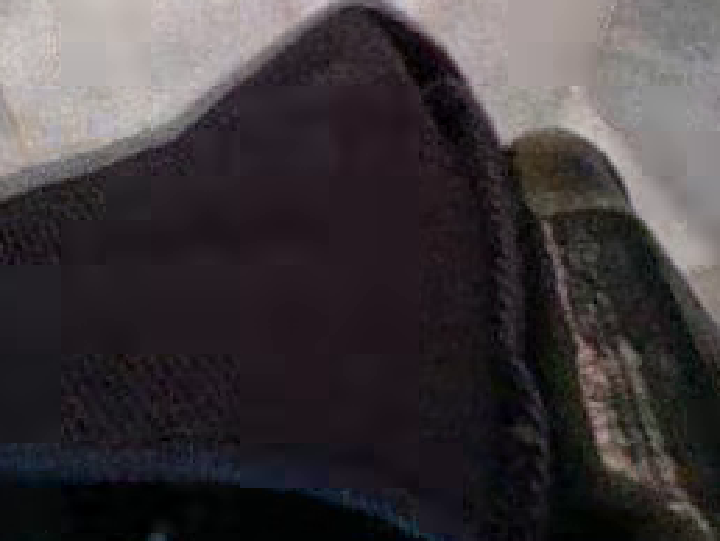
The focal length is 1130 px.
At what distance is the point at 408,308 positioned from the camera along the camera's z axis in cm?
6.7

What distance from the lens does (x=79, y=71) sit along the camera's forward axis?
0.85 metres

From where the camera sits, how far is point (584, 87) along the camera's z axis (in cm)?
79.1

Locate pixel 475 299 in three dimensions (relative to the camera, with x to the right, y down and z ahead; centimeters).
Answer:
(0.7, 0.2, 6.8)

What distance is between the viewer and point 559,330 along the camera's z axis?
0.07m

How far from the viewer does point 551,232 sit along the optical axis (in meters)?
0.07

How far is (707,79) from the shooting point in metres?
0.78

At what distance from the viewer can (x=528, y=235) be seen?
7.3 centimetres

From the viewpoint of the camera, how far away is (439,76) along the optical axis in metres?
0.10

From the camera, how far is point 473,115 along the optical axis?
0.09 meters
